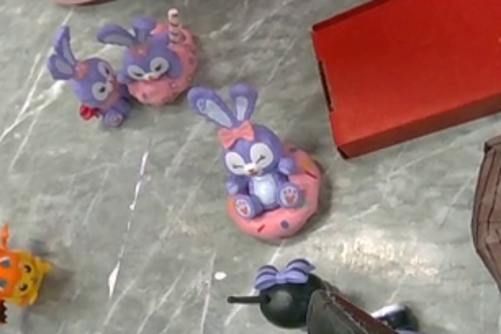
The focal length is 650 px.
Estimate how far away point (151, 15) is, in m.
0.511
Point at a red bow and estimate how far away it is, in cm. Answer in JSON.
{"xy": [231, 133], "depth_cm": 37.9}
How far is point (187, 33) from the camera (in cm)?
47.0
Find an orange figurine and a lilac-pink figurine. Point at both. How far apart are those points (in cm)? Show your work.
Orange figurine: pixel (9, 272), depth ≈ 45.7 cm
Lilac-pink figurine: pixel (103, 95), depth ≈ 47.1 cm
Difference across the image ≈ 14.4 cm
Depth difference = 47.1 - 45.7 = 1.4 cm
Straight-line distance = √(difference across the image² + depth difference²) = √(14.4² + 1.4²) = 14.5 cm
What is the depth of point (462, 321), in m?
0.339
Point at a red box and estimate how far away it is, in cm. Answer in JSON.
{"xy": [470, 43], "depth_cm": 34.4}
